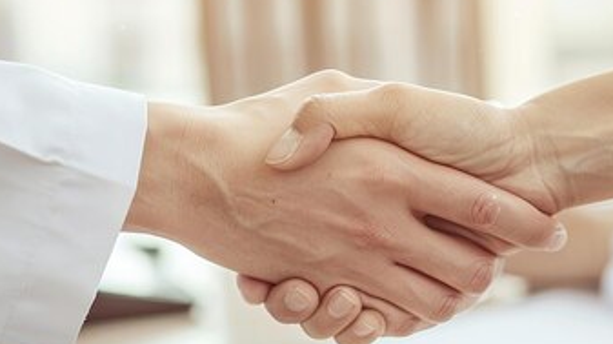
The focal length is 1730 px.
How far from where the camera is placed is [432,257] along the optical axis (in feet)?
3.84

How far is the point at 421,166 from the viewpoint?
3.77 ft

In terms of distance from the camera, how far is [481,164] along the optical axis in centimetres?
115

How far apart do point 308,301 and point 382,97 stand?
0.48ft

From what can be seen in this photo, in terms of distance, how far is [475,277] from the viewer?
117 centimetres

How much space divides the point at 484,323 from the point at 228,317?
0.24 metres

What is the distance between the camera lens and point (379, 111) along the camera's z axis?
45.3 inches

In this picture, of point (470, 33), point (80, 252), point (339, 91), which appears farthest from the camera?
point (470, 33)

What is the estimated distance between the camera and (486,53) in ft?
9.45

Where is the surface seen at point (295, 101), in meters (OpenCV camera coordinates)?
(-0.01, -0.05, 1.19)

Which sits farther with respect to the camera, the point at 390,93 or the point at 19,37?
the point at 19,37

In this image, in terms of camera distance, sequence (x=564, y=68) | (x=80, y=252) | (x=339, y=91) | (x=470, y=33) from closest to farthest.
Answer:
1. (x=80, y=252)
2. (x=339, y=91)
3. (x=470, y=33)
4. (x=564, y=68)

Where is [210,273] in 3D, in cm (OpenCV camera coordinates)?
(-9, 9, 162)

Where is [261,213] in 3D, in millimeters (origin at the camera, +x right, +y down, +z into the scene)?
(-30, 28, 1159)

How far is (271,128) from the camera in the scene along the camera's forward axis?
3.84ft

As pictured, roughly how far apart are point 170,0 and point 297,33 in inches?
49.3

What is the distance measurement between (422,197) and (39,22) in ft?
9.70

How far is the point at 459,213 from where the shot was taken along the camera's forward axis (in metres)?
1.15

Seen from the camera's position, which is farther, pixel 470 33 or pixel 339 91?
pixel 470 33

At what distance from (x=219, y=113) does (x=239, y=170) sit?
41 millimetres

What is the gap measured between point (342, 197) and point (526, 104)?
14 centimetres

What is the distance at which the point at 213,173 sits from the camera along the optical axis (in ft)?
3.71

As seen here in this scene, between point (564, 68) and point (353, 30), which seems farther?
point (564, 68)
